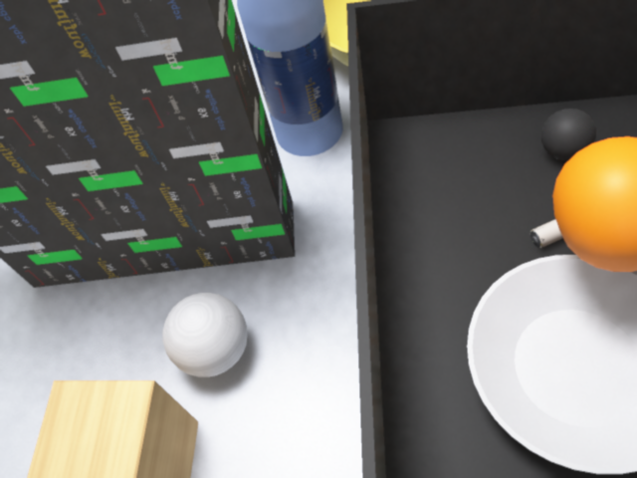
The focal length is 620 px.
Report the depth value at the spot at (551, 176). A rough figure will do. That's 484 mm.
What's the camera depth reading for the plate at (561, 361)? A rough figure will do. Depth: 403 mm.
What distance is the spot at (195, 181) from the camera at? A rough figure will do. 397 mm from the camera.
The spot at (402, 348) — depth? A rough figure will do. Maybe 427 mm.
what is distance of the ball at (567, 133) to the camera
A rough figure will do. 461 mm.
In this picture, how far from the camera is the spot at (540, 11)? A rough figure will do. Roughly 446 mm from the viewpoint.
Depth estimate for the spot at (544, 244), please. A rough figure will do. Looks like 444 mm.
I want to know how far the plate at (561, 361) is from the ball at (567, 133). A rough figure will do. I get 169 mm.
